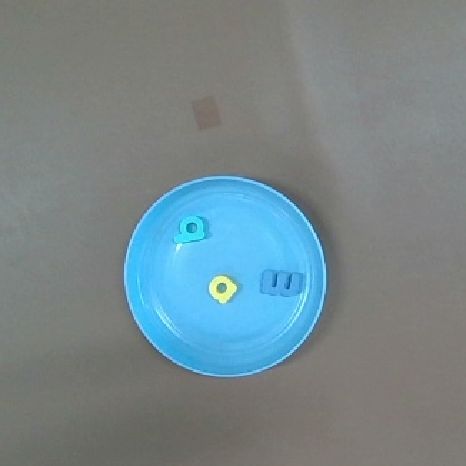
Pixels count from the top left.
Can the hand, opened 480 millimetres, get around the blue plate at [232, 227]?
yep
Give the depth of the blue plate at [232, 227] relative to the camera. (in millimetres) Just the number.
554
